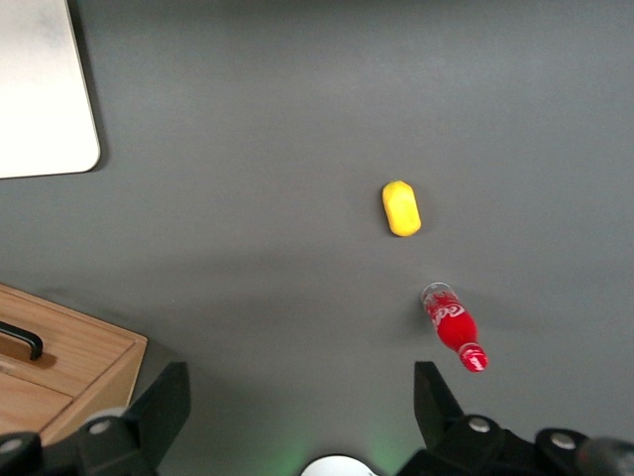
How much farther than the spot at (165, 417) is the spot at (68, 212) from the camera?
0.475m
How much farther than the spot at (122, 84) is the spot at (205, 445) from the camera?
0.156m
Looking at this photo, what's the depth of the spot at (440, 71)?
0.529m
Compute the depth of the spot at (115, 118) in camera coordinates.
0.557m
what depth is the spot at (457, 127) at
0.547m
